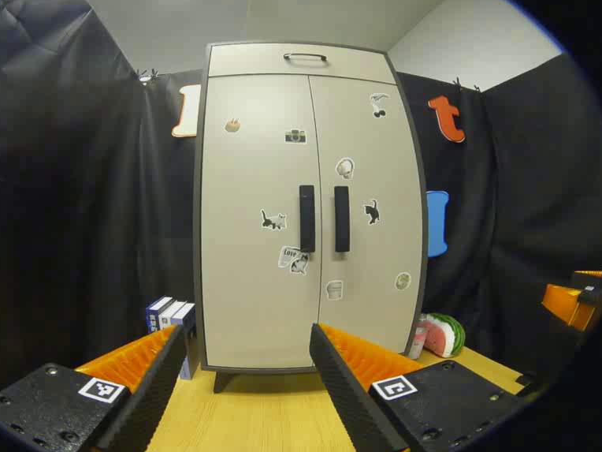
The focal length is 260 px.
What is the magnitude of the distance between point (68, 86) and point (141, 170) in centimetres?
52.8

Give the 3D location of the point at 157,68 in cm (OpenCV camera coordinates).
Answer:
(-70.5, -96.2, 92.1)

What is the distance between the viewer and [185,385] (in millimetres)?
513

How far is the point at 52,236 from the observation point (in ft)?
1.431

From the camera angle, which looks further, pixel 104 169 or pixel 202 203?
pixel 104 169

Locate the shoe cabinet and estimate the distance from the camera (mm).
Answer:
[310, 205], 486 mm

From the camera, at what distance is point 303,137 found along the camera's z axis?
1.702 ft

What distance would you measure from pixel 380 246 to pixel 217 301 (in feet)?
1.234

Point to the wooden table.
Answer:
(255, 426)

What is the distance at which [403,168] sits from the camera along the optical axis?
0.545 meters

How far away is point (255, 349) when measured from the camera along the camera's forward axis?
1.655 feet

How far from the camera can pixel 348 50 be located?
54.5 cm

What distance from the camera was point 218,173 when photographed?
491mm

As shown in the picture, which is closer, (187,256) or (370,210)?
(370,210)

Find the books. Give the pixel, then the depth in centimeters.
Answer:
(171, 316), 55.8 centimeters

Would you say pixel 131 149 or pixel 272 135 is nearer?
pixel 272 135

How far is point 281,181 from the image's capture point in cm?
51.0

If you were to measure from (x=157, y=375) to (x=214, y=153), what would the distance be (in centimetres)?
49.5

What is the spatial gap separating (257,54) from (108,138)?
63.5 cm

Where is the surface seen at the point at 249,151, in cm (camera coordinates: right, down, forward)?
(-10.4, -17.8, 50.1)
